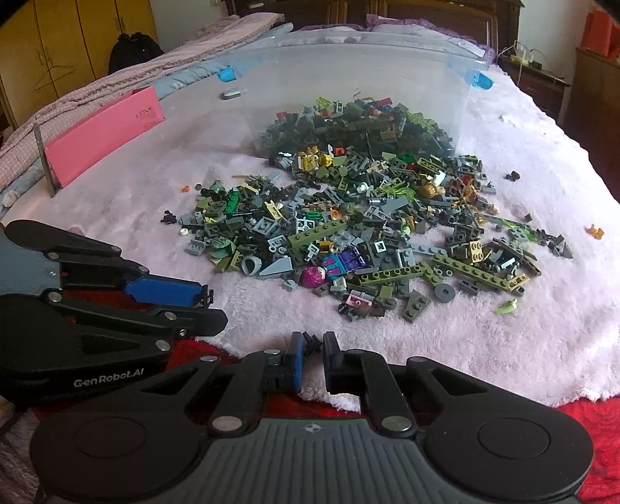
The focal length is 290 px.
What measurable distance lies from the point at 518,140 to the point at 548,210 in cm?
20.9

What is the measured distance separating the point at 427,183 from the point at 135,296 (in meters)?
0.26

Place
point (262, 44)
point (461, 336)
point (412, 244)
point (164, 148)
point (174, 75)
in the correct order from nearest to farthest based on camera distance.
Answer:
1. point (461, 336)
2. point (412, 244)
3. point (262, 44)
4. point (164, 148)
5. point (174, 75)

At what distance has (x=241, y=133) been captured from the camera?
1.300 feet

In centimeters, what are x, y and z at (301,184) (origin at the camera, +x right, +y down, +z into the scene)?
(-1.1, -8.6, 28.0)

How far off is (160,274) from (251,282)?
0.287 feet

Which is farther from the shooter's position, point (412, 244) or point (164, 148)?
point (164, 148)

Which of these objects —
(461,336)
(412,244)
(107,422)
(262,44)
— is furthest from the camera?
(262,44)

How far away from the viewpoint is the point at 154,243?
0.25 m

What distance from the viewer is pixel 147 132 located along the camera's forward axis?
0.50m

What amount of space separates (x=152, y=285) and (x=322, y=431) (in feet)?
0.51

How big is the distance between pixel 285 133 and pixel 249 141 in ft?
0.30

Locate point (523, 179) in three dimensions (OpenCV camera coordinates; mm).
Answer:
(263, -114, 277)

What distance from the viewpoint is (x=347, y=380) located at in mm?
95

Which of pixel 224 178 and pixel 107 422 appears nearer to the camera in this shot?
pixel 107 422

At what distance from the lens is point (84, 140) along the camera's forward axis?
404mm

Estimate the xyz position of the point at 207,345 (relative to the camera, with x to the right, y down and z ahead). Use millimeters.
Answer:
(-71, 50, 180)

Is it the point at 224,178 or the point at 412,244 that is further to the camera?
the point at 224,178

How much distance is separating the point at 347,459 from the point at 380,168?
276mm

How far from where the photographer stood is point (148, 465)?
0.04m

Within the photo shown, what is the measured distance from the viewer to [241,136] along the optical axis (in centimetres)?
39.1

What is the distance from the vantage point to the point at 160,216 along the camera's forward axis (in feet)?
0.92

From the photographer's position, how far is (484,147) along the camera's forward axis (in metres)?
0.33
